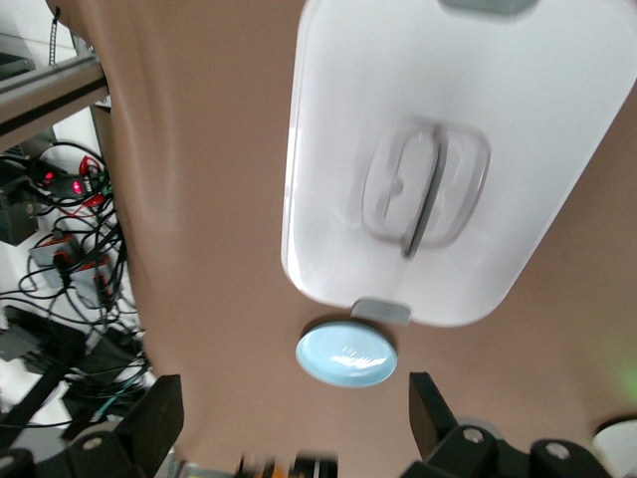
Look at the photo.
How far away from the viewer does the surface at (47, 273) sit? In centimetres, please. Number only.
68.5
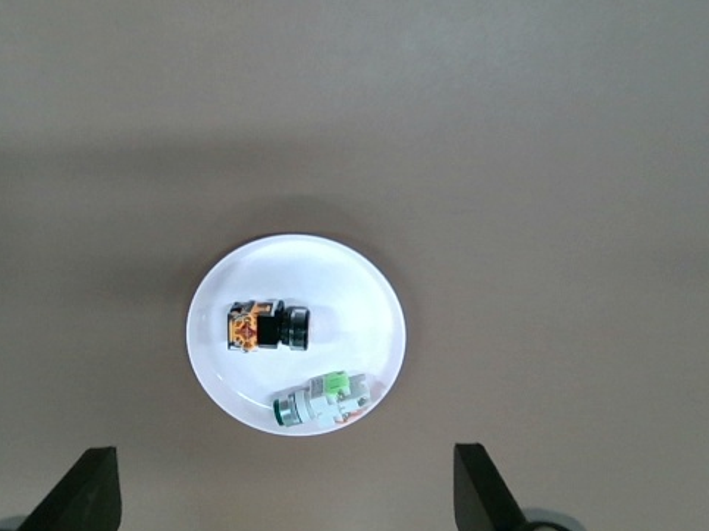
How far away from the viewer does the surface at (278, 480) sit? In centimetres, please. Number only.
54.0
